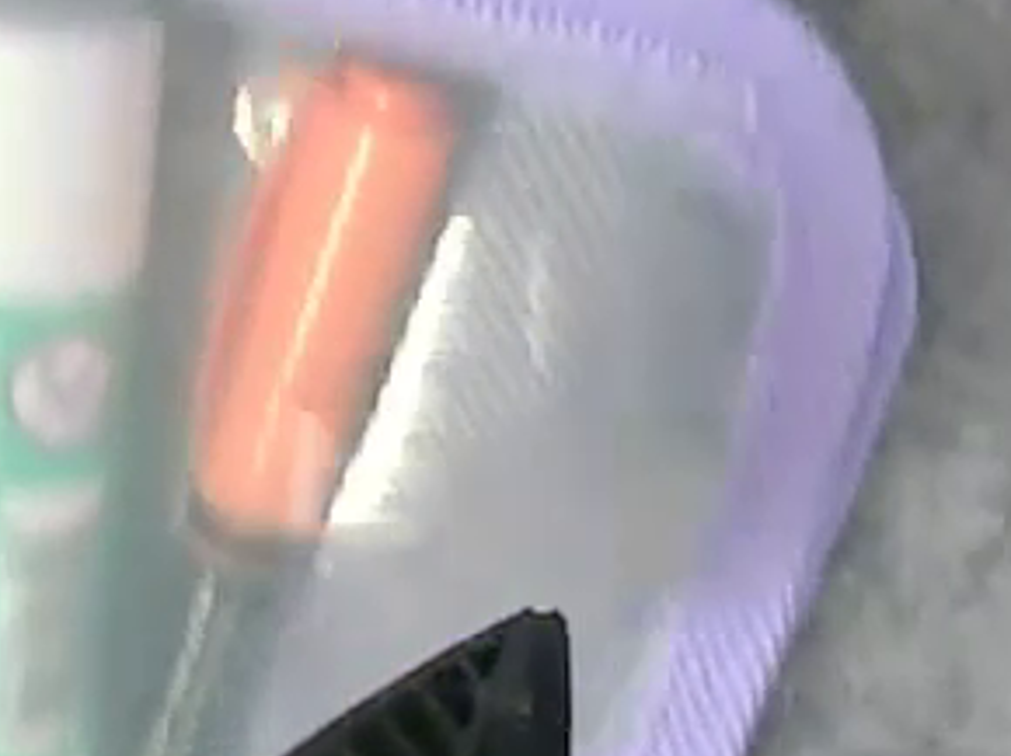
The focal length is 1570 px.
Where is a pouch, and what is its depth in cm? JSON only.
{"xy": [775, 486], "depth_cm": 15.8}
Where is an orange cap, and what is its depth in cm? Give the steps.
Location: (329, 276)
Edges: (220, 271), (398, 333)
Span in the image = √((398 − 220)² + (333 − 271)²) = 188 px
True span ≈ 1.7 cm
Depth = focal length × true span ÷ span in the image = 1570 × 1.7 ÷ 188 = 14.2 cm
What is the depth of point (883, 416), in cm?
15.5
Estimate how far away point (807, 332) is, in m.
0.15
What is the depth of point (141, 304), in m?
0.15
